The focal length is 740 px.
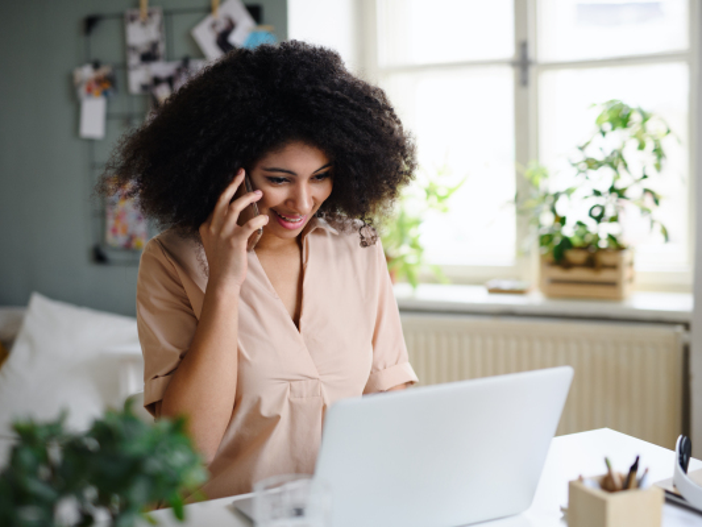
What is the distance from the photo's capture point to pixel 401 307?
2.69 m

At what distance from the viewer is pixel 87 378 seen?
2.53 m

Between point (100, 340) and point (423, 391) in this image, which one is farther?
point (100, 340)

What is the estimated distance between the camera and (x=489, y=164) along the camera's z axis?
110 inches

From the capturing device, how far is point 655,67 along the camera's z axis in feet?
8.25

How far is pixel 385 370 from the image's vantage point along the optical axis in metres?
1.46

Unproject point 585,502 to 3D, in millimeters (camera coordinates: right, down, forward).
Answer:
(264, 269, 824)

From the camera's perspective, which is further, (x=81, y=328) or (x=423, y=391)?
(x=81, y=328)

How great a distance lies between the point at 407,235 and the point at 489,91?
0.65 metres

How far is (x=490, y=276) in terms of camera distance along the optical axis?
2829mm

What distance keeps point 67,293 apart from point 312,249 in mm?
1868

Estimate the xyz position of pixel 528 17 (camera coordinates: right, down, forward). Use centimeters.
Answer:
(64, -88, 264)

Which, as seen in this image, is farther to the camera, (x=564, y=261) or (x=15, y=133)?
(x=15, y=133)

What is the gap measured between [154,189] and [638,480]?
940 mm

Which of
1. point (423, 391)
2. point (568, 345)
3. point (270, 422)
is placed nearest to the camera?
point (423, 391)

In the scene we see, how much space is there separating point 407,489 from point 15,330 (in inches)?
92.6

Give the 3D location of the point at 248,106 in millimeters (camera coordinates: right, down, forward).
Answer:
(-177, -272, 1277)

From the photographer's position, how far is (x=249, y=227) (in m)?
1.22

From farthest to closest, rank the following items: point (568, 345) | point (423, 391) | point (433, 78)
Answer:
point (433, 78), point (568, 345), point (423, 391)

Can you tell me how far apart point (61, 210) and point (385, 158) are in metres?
1.93

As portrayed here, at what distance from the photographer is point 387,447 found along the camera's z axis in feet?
2.75

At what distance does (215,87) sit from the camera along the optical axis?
4.25ft

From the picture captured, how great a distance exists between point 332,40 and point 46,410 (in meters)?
1.65
